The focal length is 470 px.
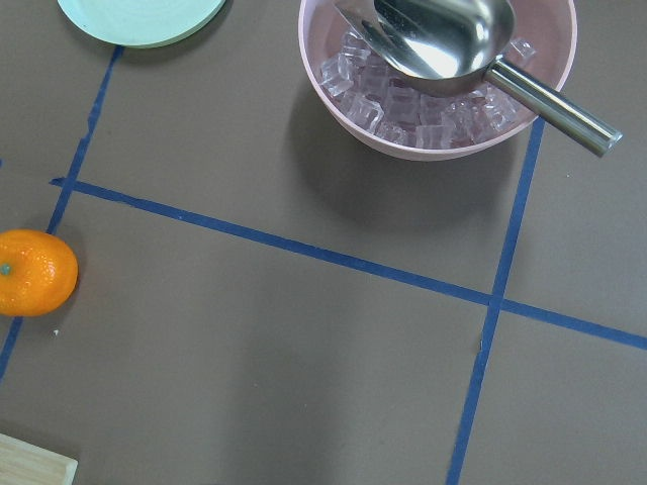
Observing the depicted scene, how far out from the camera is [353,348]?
398mm

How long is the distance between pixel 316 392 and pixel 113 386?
0.580ft

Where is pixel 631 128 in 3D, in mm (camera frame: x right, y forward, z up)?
(271, 413, 99)

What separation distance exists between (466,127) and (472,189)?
0.067 metres

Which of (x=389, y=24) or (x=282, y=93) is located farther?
(x=282, y=93)

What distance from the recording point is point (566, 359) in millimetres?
387

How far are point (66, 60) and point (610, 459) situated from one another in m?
0.602

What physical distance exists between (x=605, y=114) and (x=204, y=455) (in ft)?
1.502

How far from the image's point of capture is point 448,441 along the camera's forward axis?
0.383 meters

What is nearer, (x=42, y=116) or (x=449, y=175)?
(x=449, y=175)

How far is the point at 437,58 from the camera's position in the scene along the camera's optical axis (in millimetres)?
336

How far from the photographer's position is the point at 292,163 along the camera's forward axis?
1.396 ft

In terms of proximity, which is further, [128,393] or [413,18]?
[128,393]

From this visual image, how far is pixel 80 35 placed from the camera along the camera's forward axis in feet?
1.499

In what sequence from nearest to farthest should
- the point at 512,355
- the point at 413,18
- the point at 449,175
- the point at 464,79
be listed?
the point at 464,79
the point at 413,18
the point at 512,355
the point at 449,175

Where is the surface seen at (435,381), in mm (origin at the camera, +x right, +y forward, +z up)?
(92, 390, -117)

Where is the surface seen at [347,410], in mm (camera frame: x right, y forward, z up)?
(19, 391, -142)

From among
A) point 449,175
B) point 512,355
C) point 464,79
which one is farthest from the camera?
point 449,175

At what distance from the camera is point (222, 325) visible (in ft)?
1.337

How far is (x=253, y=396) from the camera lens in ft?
1.304

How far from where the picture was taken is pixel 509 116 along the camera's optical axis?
1.186ft

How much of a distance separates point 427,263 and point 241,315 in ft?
0.552

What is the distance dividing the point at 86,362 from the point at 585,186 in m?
0.463
